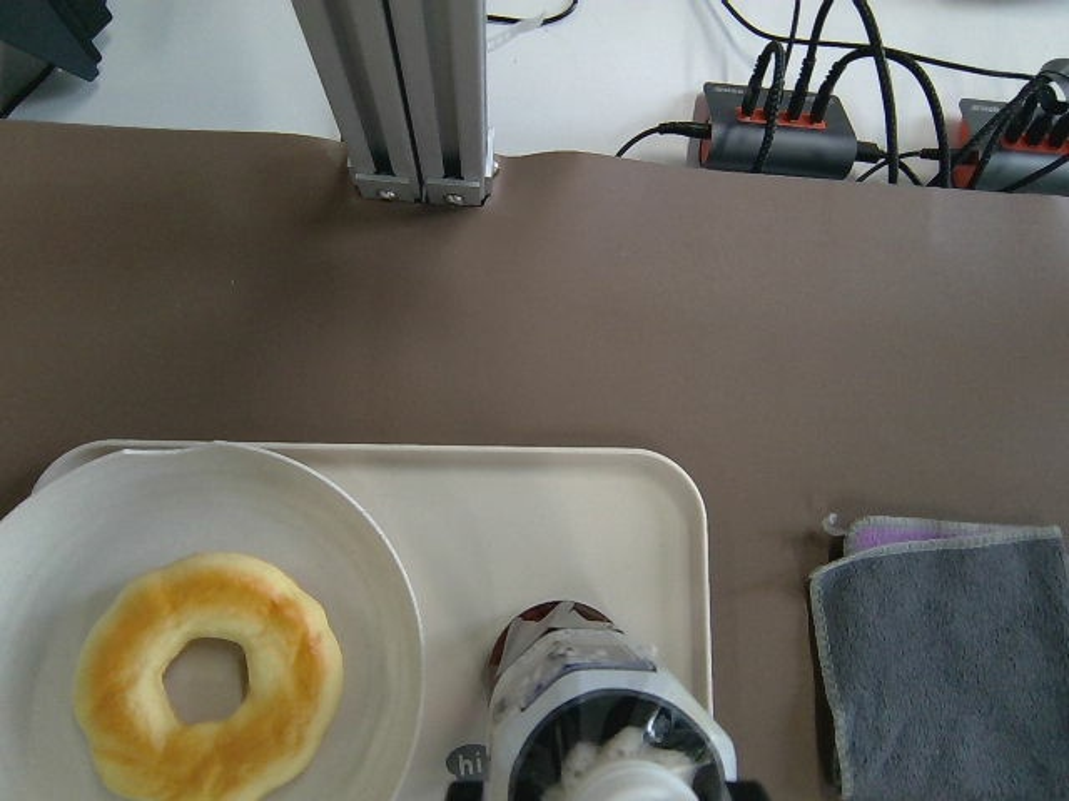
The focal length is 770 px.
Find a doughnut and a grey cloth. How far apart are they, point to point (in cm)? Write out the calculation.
Doughnut: at (224, 596), depth ≈ 31.6 cm
Grey cloth: at (941, 633), depth ≈ 35.8 cm
Gap across the image ≈ 31.7 cm
Depth gap = 35.8 - 31.6 = 4.2 cm
Total distance = sqrt(gap across the image^2 + depth gap^2) = sqrt(31.7^2 + 4.2^2) = 32.0 cm
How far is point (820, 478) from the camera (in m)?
0.38
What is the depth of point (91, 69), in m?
0.49
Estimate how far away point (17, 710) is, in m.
0.32
